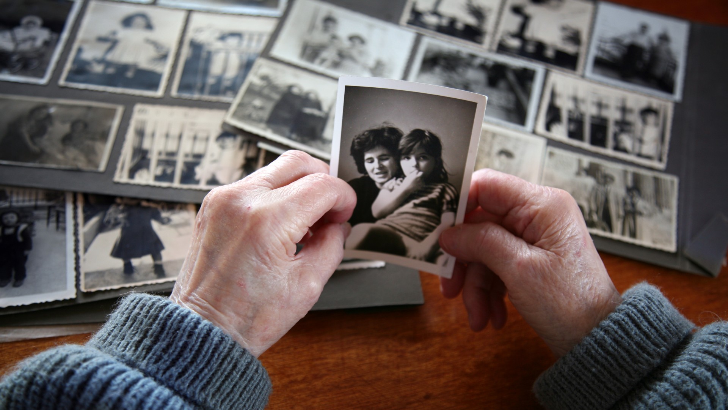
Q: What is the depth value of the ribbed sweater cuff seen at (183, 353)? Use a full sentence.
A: The ribbed sweater cuff seen at (183, 353) appears at a camera distance of 0.268 m.
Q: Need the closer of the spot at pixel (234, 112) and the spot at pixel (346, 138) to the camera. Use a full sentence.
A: Of the spot at pixel (234, 112) and the spot at pixel (346, 138), the camera is closer to the spot at pixel (346, 138).
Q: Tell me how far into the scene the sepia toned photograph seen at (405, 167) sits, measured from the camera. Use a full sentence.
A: Relative to the camera, the sepia toned photograph seen at (405, 167) sits at a depth of 0.340 m.
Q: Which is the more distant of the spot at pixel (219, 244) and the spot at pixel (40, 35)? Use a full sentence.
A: For the spot at pixel (219, 244) versus the spot at pixel (40, 35), the deeper object is the spot at pixel (40, 35).
